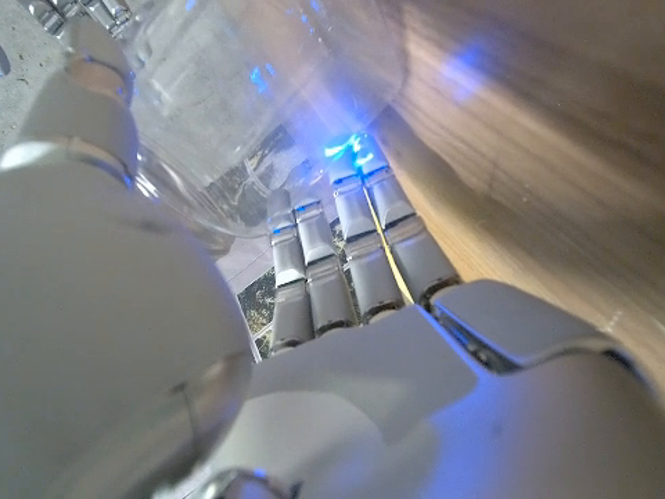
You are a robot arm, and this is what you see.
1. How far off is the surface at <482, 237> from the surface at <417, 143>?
~5.6 centimetres
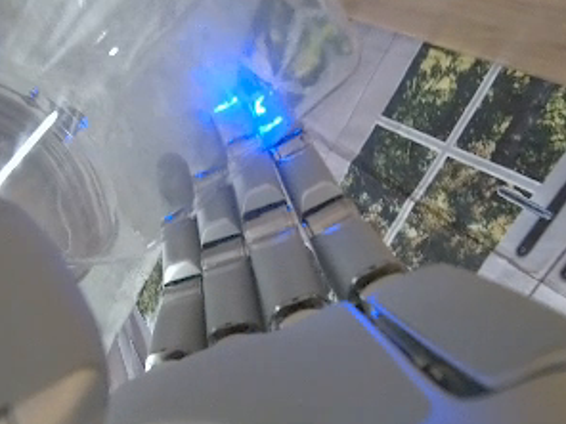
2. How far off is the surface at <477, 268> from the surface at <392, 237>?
~10.8 centimetres
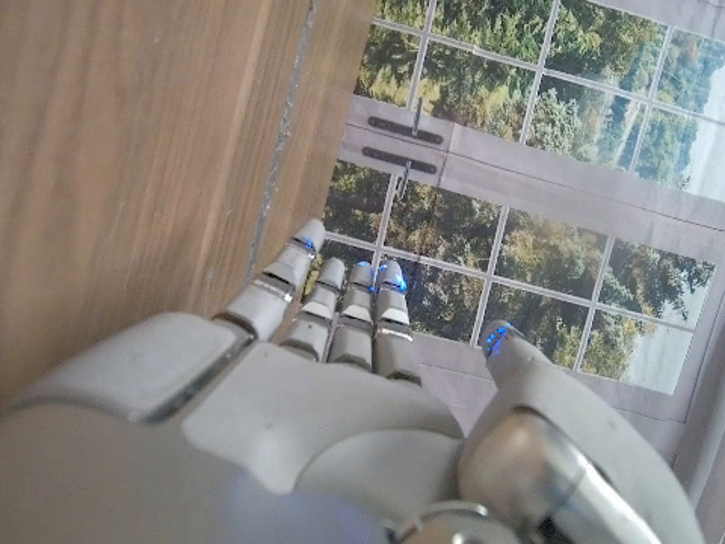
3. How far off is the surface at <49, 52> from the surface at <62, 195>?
~4.1 centimetres
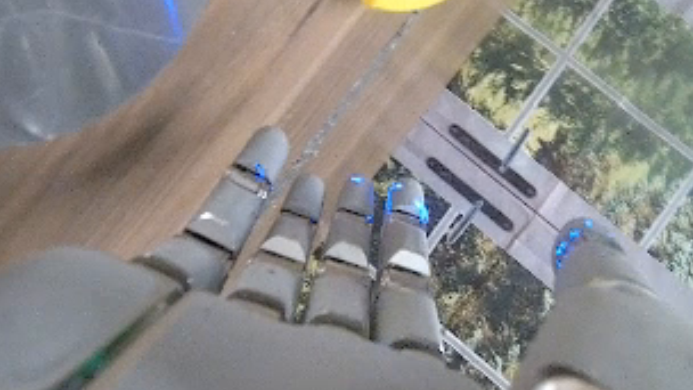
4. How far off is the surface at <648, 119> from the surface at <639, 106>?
~1.7 centimetres
